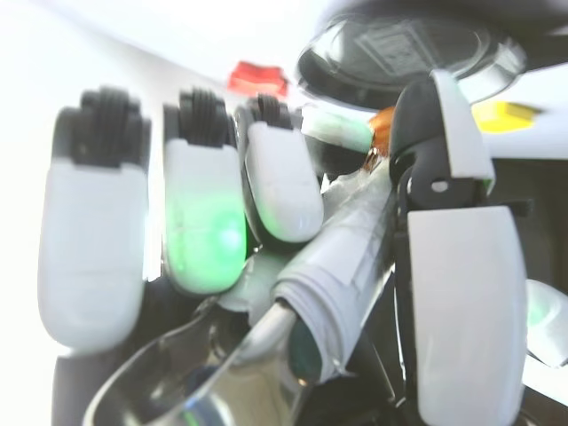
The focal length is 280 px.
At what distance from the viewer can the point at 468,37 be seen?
169 millimetres

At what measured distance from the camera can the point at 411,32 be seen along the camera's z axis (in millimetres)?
171

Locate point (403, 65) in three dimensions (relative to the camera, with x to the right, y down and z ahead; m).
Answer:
(0.089, -0.124, 0.208)

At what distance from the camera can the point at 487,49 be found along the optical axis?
0.18 metres

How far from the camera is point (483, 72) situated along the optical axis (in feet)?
0.67

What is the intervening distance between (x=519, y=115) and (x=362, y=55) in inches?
7.58

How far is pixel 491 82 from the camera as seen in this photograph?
8.35 inches

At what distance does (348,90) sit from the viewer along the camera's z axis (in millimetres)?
248

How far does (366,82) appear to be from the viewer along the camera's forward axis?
238 millimetres

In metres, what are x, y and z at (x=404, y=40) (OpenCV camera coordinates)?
(0.078, -0.123, 0.179)

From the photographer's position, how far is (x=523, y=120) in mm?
272

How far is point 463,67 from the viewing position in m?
0.20

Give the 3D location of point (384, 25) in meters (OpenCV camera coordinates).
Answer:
(0.061, -0.124, 0.167)
